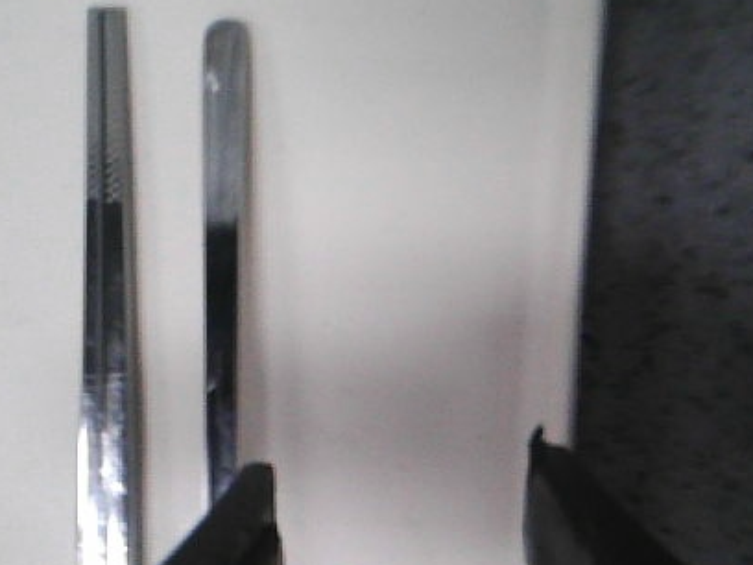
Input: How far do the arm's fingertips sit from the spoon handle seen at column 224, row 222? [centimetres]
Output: Distance is 9.0 cm.
